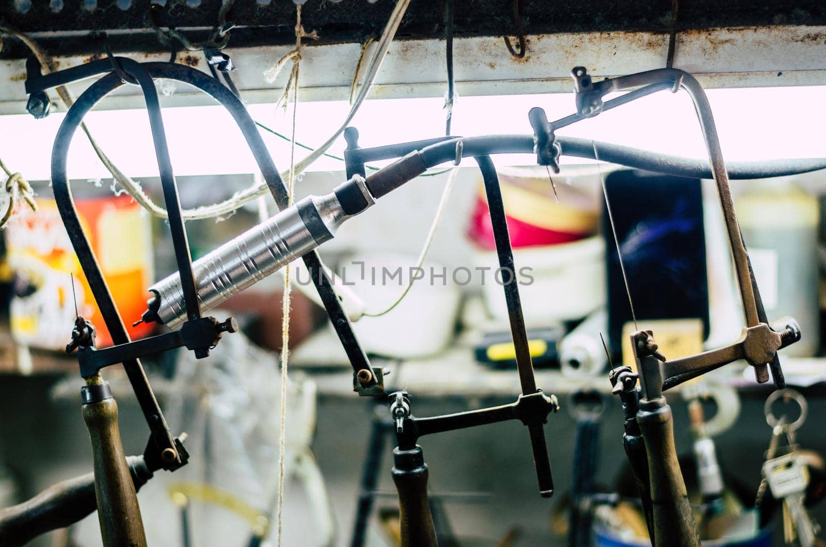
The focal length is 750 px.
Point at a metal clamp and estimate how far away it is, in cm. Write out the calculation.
Position in the image: (544, 140)
Endpoints: (534, 107), (554, 172)
Apparent size = sqrt((554 - 534)**2 + (172 - 107)**2) = 68 px
Actual size ~ 4.0 cm
Distance = focal length * actual size / apparent size = 750 * 4.0 / 68 = 44.1 cm
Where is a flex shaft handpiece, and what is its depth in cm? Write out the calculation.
Position in the image: (260, 251)
Endpoints: (143, 319), (367, 190)
Apparent size = sqrt((367 - 143)**2 + (319 - 190)**2) = 258 px
Actual size ~ 14.8 cm
Distance = focal length * actual size / apparent size = 750 * 14.8 / 258 = 43.0 cm
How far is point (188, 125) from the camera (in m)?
0.552
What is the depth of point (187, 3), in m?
0.499
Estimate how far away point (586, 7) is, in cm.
49.4
